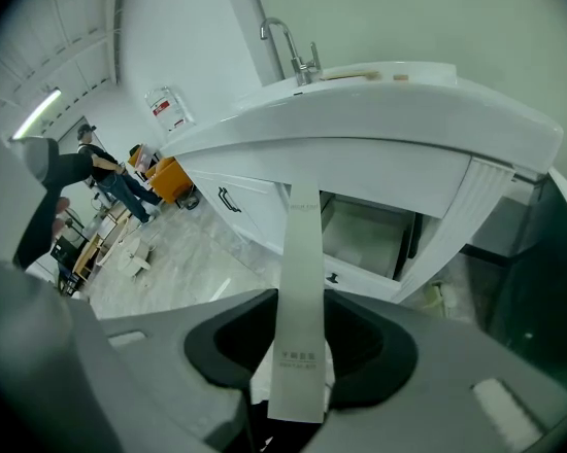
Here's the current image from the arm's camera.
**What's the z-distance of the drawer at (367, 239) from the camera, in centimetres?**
43.9 centimetres.

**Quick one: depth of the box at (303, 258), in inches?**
It's roughly 4.8 inches from the lens.

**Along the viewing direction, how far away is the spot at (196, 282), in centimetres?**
Close to 103.5 centimetres.

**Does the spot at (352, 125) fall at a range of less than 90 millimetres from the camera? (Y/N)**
N

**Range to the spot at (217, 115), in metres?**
About 0.954 metres.

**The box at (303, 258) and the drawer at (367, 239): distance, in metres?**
That's roughly 0.400 metres.

